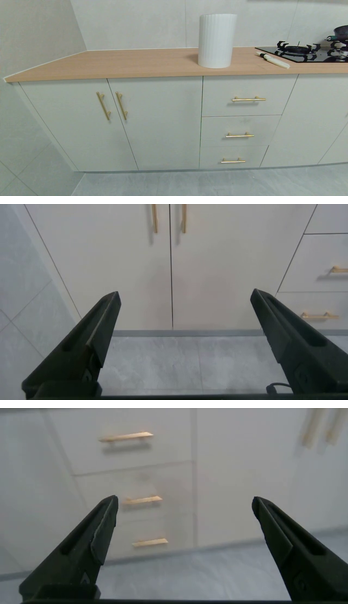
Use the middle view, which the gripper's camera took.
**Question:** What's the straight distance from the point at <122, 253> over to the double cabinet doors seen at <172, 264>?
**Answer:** 0.169m

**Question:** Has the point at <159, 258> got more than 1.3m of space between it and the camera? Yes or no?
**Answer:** no

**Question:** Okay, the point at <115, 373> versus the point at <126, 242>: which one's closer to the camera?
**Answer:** the point at <126, 242>

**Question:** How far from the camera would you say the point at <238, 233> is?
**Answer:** 0.539m

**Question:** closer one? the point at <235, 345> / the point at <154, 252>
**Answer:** the point at <154, 252>

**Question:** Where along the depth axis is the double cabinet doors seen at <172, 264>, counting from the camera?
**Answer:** 0.611m

